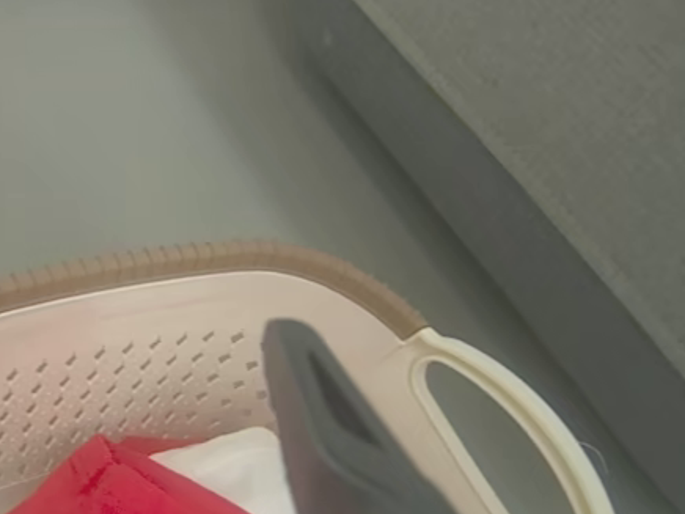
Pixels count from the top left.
deeper object, pixel (682, 80) vs pixel (629, 387): pixel (629, 387)
lens-to-pixel (154, 290) distance: 0.281m
straight-line distance pixel (33, 247) to pixel (682, 80): 0.337m
depth to pixel (33, 247): 0.428m
camera depth of pixel (164, 275): 0.281m
estimated depth of pixel (435, 239): 0.590m
measured distance pixel (429, 63) to pixel (154, 290): 0.279m
